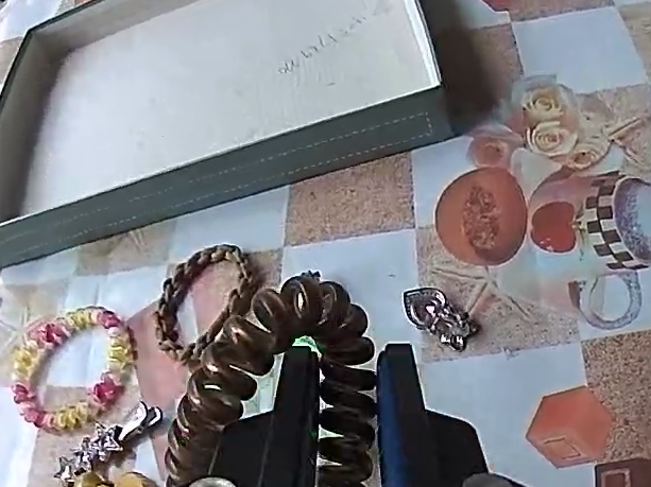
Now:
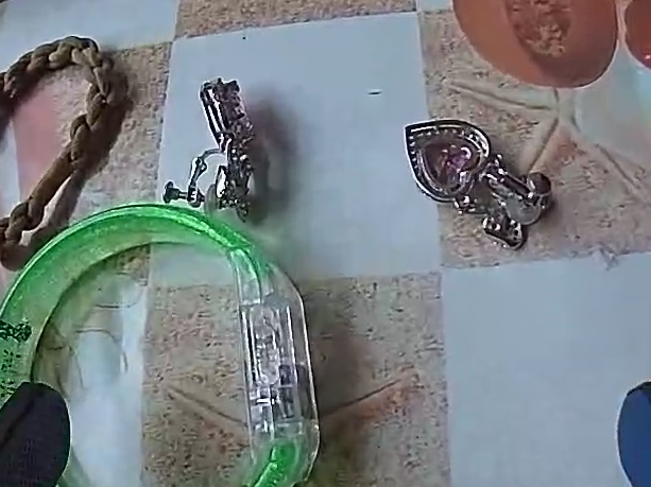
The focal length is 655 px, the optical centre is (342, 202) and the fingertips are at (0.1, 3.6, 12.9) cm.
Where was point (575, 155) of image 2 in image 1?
[494, 301]
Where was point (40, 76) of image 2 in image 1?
[206, 266]
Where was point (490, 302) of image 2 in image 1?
[445, 378]
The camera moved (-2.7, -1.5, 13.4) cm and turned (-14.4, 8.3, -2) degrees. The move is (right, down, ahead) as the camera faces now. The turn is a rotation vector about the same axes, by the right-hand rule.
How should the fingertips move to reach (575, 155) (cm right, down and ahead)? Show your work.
Match in image 1: (494, 301)
Lens distortion: small
Without the rotation = (494, 301) rotated by (14.4, -8.3, 2) degrees = (395, 138)
Parallax in x = 395 - 575 = -180 px
Pixels from centre = 395 - 342 = 53 px
Depth = (focal length * move right - pixels from centre * move ahead) / parallax = (655 * (-2.7) - 53 * 13.4) / (-180) = (-1768.5 - 710.2) / (-180) = -2478.7 / (-180) = 13.8 cm
Right of the camera ~ 5.1 cm
Down from the camera ~ -1.0 cm
Offset = (right, down, depth) - fingertips = (5.1, -1.0, 13.8) - (0.1, 3.6, 12.9) = (5.0, -4.6, 0.9) cm
Between the fingers? no
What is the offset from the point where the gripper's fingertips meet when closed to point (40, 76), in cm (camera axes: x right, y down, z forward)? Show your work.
Match in image 1: (206, 266)
Lens distortion: too large to triangulate
Estimated depth ~ 16.9 cm
Right of the camera ~ -8.5 cm
Down from the camera ~ -3.6 cm
Offset = (right, down, depth) - fingertips = (-8.5, -3.6, 16.9) - (0.1, 3.6, 12.9) = (-8.6, -7.2, 4.0) cm
Between the fingers? no
